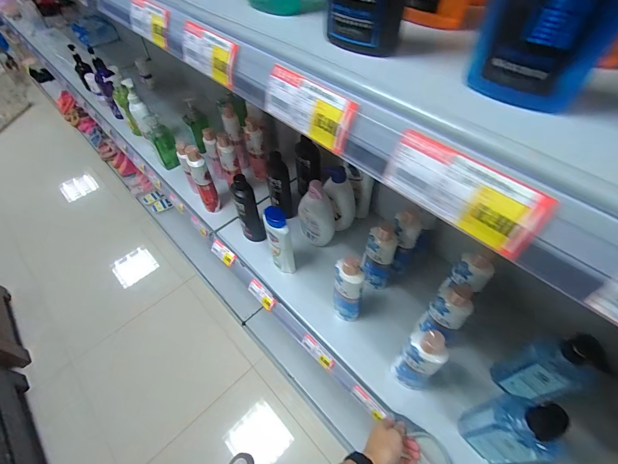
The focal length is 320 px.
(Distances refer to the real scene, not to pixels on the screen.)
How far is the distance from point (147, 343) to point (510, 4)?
186.6 cm

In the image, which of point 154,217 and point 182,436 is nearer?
point 182,436

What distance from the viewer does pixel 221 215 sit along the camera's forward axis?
3.179 ft

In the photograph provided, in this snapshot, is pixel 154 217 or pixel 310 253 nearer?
pixel 310 253

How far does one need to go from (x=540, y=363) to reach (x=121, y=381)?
169.7cm

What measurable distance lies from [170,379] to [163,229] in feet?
2.578

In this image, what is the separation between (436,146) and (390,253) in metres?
0.508

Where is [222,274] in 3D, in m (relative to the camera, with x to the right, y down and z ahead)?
(-0.413, 0.204, 1.502)

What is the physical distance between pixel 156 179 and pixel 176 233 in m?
0.685

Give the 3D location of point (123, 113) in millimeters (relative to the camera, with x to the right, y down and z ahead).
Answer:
(-676, -432, 1153)

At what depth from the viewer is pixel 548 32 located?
17.0 centimetres

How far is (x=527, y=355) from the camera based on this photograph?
0.554 meters

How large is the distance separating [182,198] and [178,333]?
964mm

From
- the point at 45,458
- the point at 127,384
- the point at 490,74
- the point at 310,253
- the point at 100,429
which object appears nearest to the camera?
the point at 490,74

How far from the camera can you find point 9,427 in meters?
1.154

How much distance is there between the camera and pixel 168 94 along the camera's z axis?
148.8 centimetres

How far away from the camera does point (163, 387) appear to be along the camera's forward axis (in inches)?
60.78

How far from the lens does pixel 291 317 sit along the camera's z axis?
29.96 inches

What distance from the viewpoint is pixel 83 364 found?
1503 millimetres

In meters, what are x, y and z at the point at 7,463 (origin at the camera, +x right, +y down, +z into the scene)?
(-0.995, 0.763, 1.043)

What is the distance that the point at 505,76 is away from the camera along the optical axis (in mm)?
198

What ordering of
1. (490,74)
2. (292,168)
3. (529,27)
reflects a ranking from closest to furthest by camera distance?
(529,27) → (490,74) → (292,168)

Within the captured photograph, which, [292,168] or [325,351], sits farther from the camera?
[292,168]
